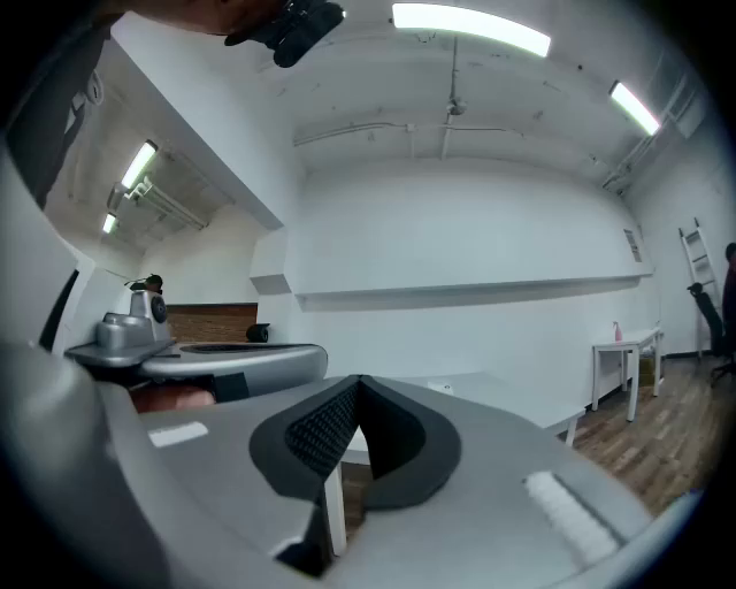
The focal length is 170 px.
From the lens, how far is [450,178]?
5.172 feet

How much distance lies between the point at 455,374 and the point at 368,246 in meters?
1.329

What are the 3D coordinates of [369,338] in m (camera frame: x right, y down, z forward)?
(0.020, 0.412, 1.479)

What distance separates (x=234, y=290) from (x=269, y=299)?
0.680 metres

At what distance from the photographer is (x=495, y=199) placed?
1.432m

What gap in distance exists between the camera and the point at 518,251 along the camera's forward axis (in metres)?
1.270

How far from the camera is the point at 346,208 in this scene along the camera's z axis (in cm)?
167.7

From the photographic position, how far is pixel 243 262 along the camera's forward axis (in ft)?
6.039

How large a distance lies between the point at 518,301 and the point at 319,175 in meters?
2.603

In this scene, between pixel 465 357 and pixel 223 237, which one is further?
pixel 223 237

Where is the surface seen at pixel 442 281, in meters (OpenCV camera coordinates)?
(0.602, -0.082, 1.332)

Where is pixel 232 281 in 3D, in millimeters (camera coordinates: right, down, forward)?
(-1630, -123, 1799)

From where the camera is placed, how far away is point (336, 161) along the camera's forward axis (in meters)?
1.812

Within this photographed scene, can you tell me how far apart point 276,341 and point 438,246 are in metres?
1.646

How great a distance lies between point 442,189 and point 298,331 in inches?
78.97

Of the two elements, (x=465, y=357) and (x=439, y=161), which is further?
(x=439, y=161)

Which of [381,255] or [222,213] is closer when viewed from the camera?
[381,255]

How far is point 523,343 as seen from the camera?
1210 mm

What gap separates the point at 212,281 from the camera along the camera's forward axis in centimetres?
188.0

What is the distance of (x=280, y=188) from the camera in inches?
56.86

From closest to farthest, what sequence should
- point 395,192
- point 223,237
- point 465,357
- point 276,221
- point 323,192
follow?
point 465,357 → point 276,221 → point 395,192 → point 323,192 → point 223,237

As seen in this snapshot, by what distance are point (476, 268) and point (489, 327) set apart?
0.524 metres

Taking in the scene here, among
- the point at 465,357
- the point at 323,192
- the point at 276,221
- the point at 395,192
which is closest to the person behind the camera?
the point at 465,357
